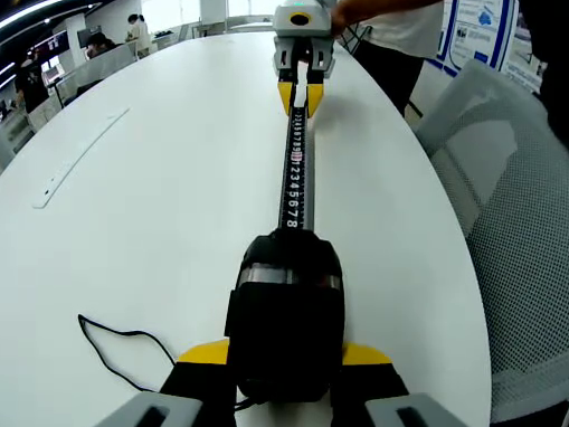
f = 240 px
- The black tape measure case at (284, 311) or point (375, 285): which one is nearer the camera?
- Pretty sure it's the black tape measure case at (284, 311).
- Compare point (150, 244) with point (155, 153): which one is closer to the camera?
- It's point (150, 244).
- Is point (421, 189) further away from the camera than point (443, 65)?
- No
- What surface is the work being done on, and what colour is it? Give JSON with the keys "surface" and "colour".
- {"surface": "table", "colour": "white"}
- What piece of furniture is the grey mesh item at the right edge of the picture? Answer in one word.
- Chair
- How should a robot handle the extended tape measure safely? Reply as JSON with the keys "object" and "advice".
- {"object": "tape measure", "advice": "Hold the case firmly and let the blade retract slowly, keeping it straight so it doesn't kink or snap back."}
